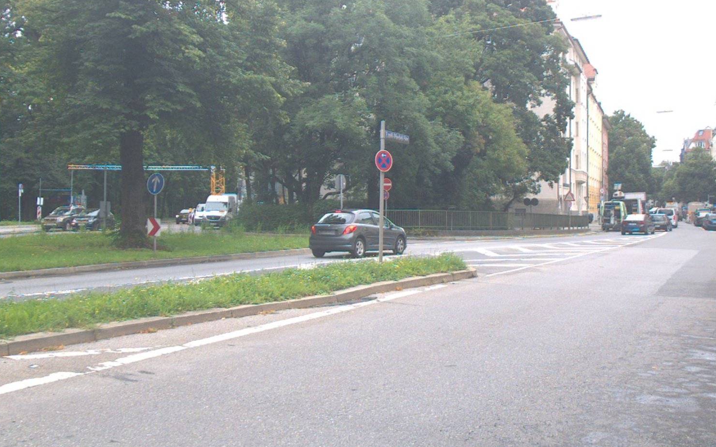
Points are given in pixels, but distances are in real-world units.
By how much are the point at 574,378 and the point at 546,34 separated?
57.0 m

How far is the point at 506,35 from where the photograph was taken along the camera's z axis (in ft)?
180

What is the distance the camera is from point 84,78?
23362 millimetres

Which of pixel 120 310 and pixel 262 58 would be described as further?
pixel 262 58

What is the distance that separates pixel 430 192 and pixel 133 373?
44.5 m

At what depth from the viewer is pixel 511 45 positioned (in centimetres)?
5563

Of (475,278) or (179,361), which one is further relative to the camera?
(475,278)

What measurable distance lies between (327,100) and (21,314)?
96.3 feet

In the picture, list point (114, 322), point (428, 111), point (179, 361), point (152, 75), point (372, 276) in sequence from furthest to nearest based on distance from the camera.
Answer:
point (428, 111)
point (152, 75)
point (372, 276)
point (114, 322)
point (179, 361)

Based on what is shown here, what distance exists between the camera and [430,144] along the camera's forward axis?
38348 mm

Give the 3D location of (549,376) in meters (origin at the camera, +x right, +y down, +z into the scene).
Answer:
(1.77, 1.35, 7.26)

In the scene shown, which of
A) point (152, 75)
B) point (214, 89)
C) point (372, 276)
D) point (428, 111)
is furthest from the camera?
point (428, 111)

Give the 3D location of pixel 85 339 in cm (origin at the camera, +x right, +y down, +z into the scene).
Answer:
(-293, 119, 836)

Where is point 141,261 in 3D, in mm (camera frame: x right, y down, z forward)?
(-5951, 1011, 21384)

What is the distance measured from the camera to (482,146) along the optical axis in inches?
1976

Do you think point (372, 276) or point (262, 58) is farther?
point (262, 58)

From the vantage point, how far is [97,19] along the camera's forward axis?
24.5 m

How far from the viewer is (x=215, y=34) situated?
2342 centimetres

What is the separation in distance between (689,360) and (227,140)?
19681 millimetres

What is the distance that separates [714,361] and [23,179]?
7710cm

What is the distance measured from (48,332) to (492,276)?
1138cm

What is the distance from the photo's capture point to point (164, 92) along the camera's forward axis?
2248 centimetres

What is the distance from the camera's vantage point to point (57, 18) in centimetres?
2579
